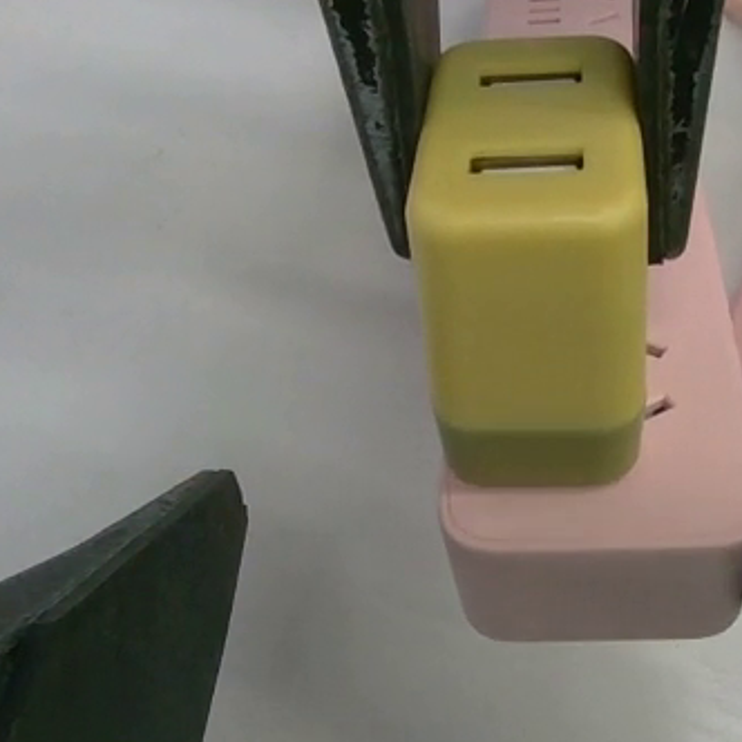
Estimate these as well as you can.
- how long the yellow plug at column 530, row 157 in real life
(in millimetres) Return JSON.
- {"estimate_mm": 56}
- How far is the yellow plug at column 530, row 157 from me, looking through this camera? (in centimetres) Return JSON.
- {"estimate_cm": 10.6}
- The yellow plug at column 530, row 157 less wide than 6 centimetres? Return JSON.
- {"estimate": true}
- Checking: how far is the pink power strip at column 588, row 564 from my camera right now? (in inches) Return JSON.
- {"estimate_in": 4.9}
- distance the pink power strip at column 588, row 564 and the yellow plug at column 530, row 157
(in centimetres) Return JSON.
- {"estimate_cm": 5.2}
